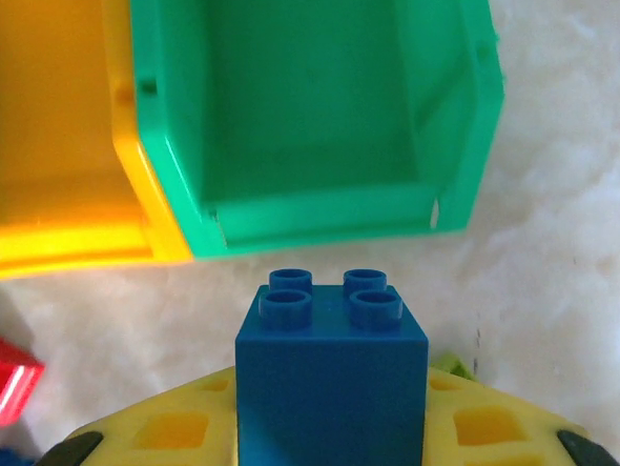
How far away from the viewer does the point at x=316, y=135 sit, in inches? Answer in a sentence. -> The camera is separated from the point at x=316, y=135 by 8.3 in.
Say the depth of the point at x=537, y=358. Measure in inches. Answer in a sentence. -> The point at x=537, y=358 has a depth from the camera of 8.0 in.
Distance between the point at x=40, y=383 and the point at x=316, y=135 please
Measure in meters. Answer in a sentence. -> The 3D distance between the point at x=40, y=383 and the point at x=316, y=135 comes to 0.193 m.
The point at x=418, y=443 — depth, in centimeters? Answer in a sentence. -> From where the picture was taken, the point at x=418, y=443 is about 6.8 cm away.
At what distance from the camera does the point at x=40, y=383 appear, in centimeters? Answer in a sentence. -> The point at x=40, y=383 has a depth from the camera of 21.5 cm.
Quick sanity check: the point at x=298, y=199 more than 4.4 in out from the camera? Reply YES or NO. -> YES
